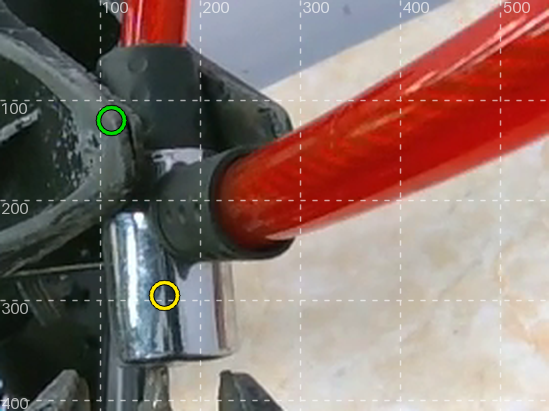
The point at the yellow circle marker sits 13.5 centimeters from the camera.
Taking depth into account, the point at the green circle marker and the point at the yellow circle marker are 3.2 centimeters apart.
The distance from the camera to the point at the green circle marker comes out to 12.7 centimeters.
